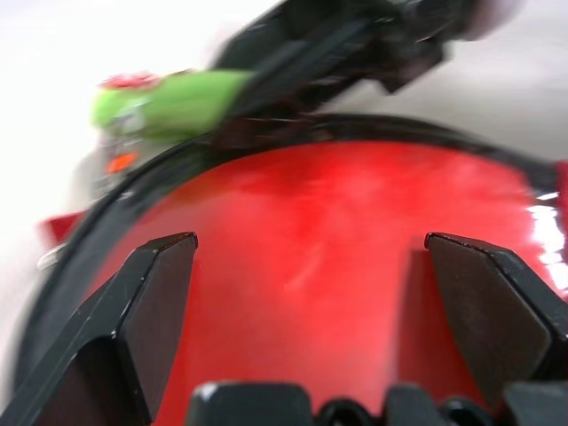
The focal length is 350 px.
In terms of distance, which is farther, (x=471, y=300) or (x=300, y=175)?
(x=300, y=175)

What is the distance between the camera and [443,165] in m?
0.123

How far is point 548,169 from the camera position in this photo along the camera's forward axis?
4.82 inches

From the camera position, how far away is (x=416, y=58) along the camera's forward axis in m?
0.105

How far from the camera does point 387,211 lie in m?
0.115

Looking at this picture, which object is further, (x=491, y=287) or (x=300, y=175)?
(x=300, y=175)

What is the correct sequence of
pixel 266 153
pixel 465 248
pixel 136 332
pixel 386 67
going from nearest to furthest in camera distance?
pixel 136 332, pixel 465 248, pixel 386 67, pixel 266 153

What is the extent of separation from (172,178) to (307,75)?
0.063 metres

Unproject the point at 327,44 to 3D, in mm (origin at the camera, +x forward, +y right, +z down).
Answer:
(100, 12, -49)

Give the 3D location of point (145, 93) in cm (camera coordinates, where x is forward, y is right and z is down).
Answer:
(14.7, -5.9, -5.2)

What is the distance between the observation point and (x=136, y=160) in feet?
0.508

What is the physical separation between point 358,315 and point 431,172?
0.192 ft

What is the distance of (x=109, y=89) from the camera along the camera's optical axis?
0.158m

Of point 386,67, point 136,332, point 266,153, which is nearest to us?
point 136,332

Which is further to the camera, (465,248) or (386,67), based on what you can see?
(386,67)

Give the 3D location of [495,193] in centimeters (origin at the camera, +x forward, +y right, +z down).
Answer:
(11.5, 7.0, -0.7)

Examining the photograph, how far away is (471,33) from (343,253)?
0.279 feet

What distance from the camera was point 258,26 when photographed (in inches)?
5.79

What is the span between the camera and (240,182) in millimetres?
125

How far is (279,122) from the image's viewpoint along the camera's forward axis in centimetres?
12.5

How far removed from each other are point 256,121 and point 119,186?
0.191 feet

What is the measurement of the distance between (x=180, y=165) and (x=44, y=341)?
0.072 m

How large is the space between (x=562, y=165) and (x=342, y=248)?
90 mm
